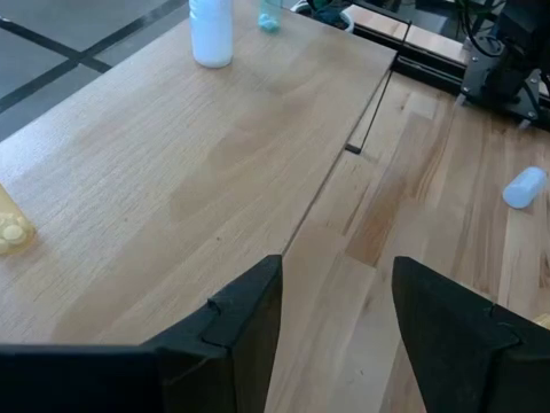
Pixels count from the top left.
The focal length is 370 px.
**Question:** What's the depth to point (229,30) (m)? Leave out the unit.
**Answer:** 0.30

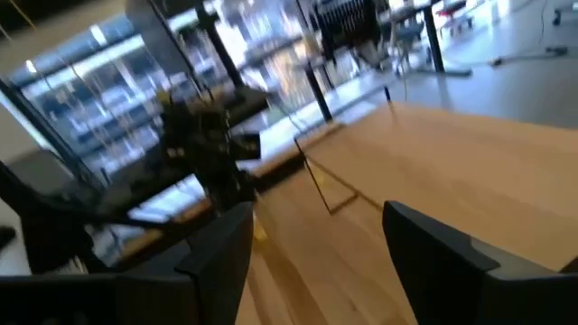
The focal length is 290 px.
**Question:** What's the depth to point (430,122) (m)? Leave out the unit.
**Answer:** 0.43

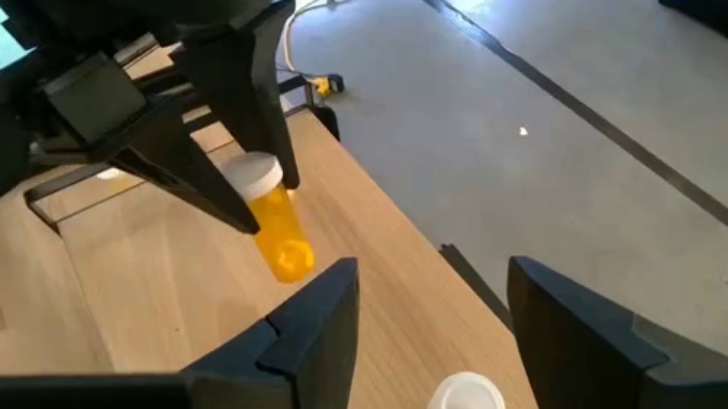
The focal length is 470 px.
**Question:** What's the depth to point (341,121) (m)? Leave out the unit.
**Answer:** 1.82

